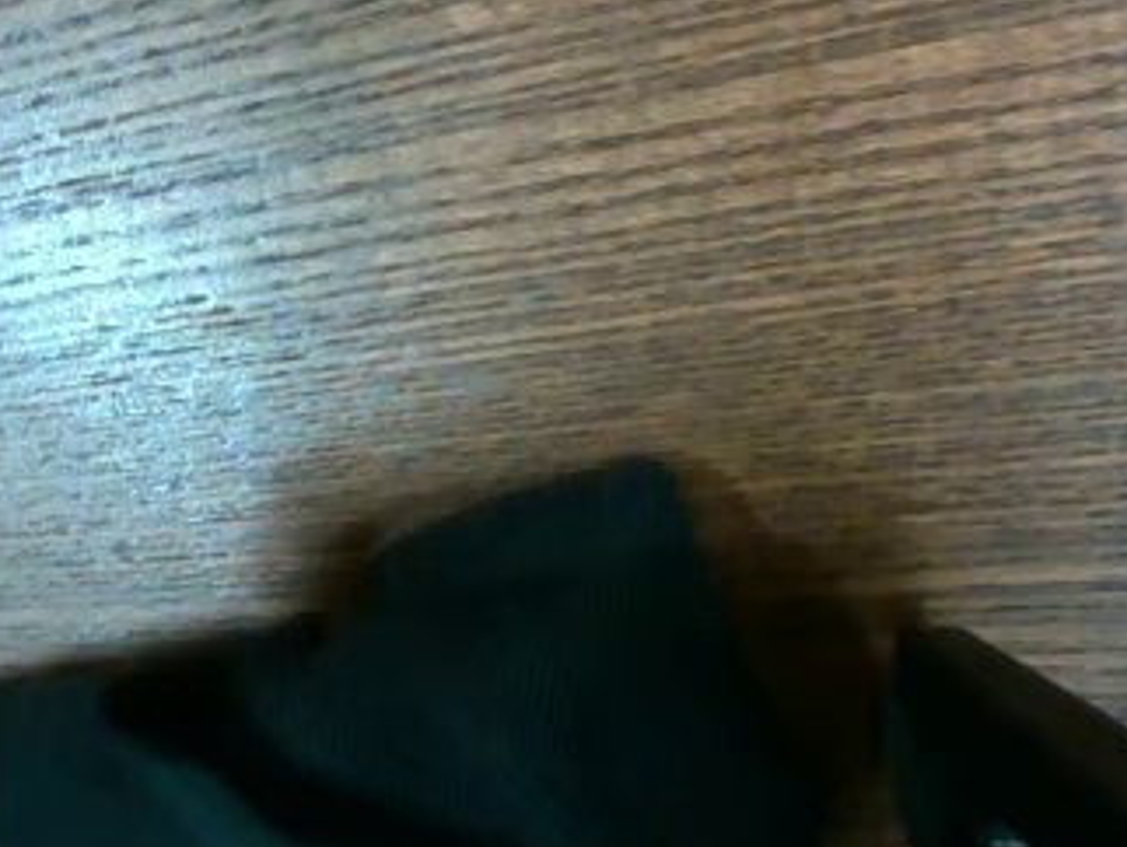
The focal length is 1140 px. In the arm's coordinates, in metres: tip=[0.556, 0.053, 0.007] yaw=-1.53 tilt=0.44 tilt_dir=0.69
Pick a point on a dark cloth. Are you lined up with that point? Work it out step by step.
Dark cloth: pixel (495, 733)
Where the gripper would land: (485, 631)
Gap right in the image ≈ 0.001 m
Gap up in the image ≈ -0.009 m
Image right, in the arm's axes = (cos(yaw), sin(yaw)) = (cos(-1.53), sin(-1.53)) = (0.041, -0.999)
Image up, in the arm's axes = (-sin(yaw), cos(yaw)) = (0.999, 0.041)
Move = gap right × image right + gap up × image up = 0.001 × (0.041, -0.999) + (-0.009) × (0.999, 0.041) = (-0.009, -0.001) m
New position = tip + move = (0.556, 0.053) + (-0.009, -0.001) = (0.547, 0.052) m
Length of the move = √((-0.009)² + (-0.001)²) = 0.009 m
Lined up (within 0.02 m)? 0.009 < 0.02, so yes
